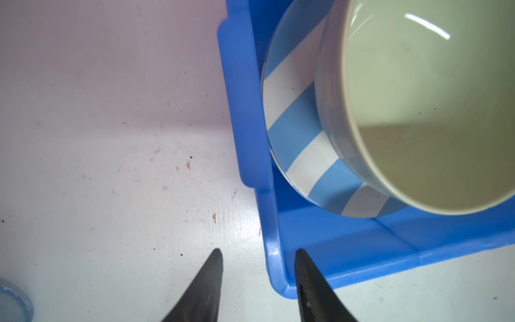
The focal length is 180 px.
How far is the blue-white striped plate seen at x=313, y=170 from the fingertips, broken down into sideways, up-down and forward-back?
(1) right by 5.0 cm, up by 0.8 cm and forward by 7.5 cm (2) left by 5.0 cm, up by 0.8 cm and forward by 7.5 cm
1
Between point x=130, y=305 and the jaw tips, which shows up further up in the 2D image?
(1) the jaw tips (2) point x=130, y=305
1
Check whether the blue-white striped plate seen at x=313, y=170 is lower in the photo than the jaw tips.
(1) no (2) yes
1
